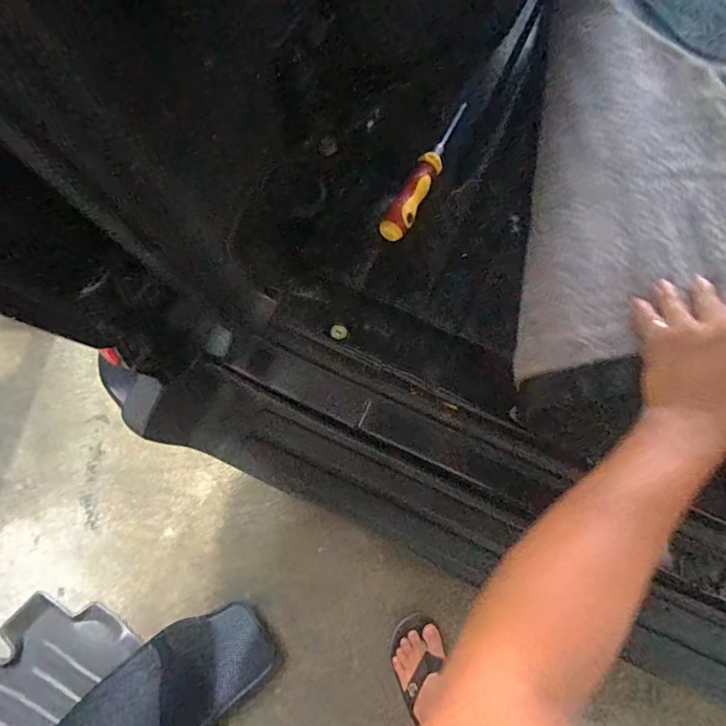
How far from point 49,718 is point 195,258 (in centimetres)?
112.3

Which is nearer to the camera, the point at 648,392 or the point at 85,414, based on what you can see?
the point at 648,392

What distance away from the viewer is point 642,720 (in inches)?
40.61

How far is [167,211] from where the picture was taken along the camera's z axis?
49.8cm

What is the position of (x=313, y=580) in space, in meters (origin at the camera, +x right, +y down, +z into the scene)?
(-0.106, 0.482, 1.085)

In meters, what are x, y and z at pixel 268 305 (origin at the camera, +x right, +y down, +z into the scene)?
(-0.104, -0.064, 0.553)

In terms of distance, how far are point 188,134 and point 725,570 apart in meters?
0.742

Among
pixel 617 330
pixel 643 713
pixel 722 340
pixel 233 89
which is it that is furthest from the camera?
pixel 643 713

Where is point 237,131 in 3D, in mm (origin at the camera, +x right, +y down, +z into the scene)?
(-136, -254, 546)

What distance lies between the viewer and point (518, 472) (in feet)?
1.796

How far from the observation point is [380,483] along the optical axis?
2.122ft

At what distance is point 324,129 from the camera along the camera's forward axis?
0.589m

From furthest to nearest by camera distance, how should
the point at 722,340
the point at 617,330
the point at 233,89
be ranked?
1. the point at 233,89
2. the point at 617,330
3. the point at 722,340

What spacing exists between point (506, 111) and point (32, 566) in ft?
4.348

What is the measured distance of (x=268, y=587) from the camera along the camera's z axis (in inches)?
43.10

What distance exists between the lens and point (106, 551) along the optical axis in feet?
3.743

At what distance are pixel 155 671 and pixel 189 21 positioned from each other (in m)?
1.188

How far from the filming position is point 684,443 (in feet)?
1.173

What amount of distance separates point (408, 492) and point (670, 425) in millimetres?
349

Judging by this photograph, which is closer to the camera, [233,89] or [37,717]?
[233,89]

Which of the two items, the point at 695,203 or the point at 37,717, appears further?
the point at 37,717

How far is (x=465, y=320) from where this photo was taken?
534mm

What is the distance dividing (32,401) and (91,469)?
212 millimetres
